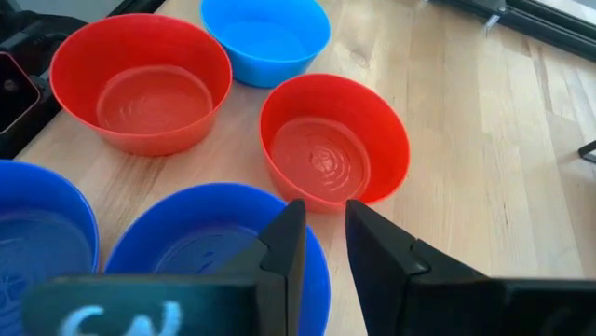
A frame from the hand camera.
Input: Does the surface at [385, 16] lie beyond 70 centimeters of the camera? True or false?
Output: false
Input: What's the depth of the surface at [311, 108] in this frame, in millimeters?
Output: 224 millimeters
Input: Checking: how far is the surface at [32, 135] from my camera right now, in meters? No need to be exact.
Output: 0.18 meters
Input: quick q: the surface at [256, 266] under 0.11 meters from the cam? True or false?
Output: true
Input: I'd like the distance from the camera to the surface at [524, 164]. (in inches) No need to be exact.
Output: 10 inches
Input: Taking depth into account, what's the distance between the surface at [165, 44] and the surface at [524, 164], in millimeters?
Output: 293 millimeters
